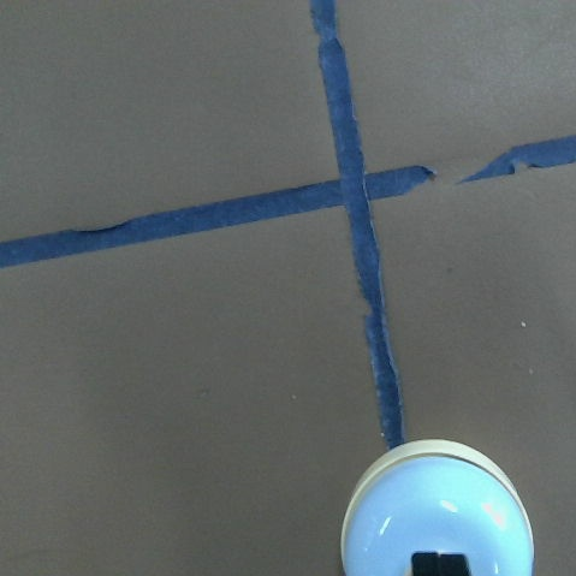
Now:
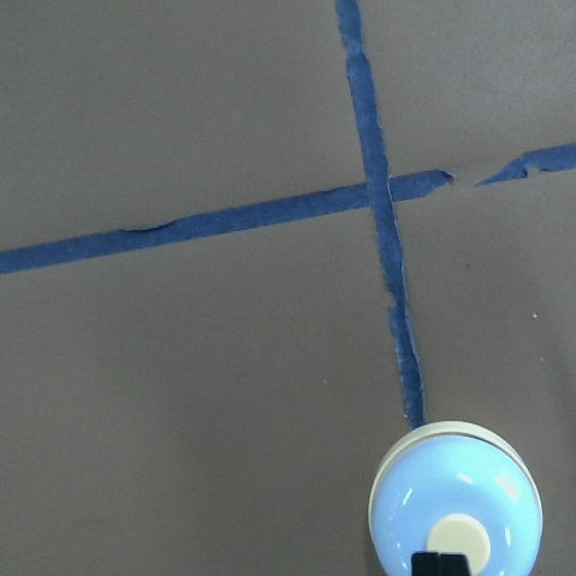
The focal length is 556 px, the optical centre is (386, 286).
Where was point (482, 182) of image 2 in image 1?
[466, 179]
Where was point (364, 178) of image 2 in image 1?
[338, 175]
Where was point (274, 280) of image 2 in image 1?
[239, 286]
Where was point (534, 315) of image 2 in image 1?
[522, 324]
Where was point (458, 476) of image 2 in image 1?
[440, 504]
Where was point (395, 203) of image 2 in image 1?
[371, 202]
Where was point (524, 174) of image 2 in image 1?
[512, 171]
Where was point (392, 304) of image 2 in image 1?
[368, 312]
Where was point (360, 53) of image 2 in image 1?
[333, 40]
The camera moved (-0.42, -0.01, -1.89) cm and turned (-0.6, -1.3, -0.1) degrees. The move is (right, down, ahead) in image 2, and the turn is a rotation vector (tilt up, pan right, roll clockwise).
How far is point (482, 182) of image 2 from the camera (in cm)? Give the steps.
Match in image 1: (466, 179)
Lens distortion: small
Corrected for the turn = (466, 179) rotated by (0.6, 1.3, 0.1) degrees = (479, 173)
Disparity in y = 173 - 182 = -9 px, too small to triangulate
Depth ≈ 22.5 cm
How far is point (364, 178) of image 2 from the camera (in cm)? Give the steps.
Match in image 1: (338, 175)
Lens distortion: small
Corrected for the turn = (338, 175) rotated by (0.6, 1.3, 0.1) degrees = (351, 169)
Disparity in x = 351 - 364 = -13 px
Pixels from centre = 351 - 386 = -35 px
Depth = (focal length × move right - pixels from centre × move ahead) / disparity = (556 × (-0.42) - (-35) × (-1.89)) / (-13) = (-233.52 - 66.15) / (-13) = -299.67 / (-13) = 23.1 cm
